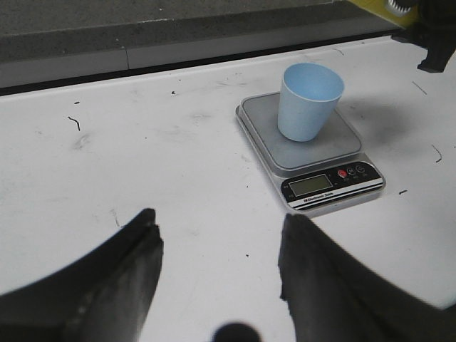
If the scale seen at (x=323, y=174) were dragged vertically to the bottom of the photo, would the bottom-right quarter contain it?
Answer: yes
Gust hitting the scale seen at (x=323, y=174) on its outward-facing side: would it move left or right in the photo?
Answer: left
